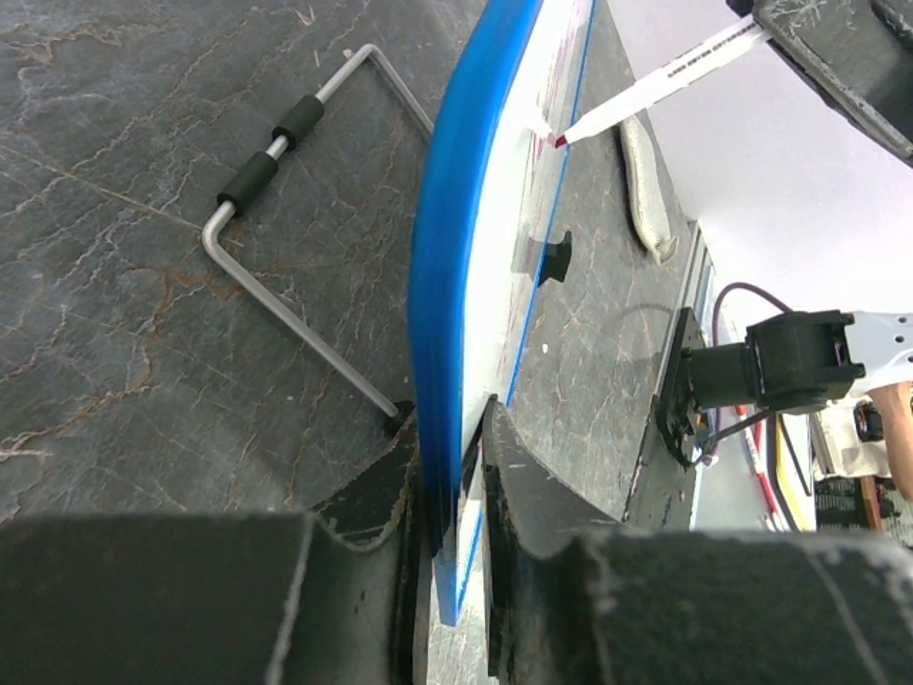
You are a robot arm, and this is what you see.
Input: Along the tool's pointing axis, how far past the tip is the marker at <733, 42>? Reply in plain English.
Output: The fingertips would draw level with the marker at <733, 42> after a forward move of 4.5 in.
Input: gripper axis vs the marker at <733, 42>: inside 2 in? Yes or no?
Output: No.
